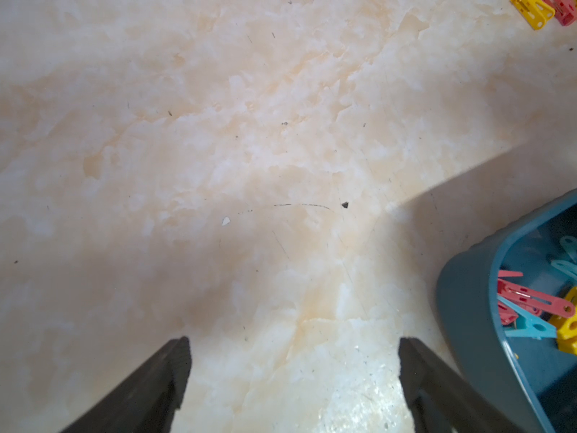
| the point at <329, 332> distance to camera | 18 centimetres |
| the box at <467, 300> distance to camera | 16 centimetres |
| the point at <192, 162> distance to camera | 20 centimetres |
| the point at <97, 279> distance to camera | 17 centimetres |
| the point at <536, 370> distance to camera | 20 centimetres |
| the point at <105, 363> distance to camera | 16 centimetres |
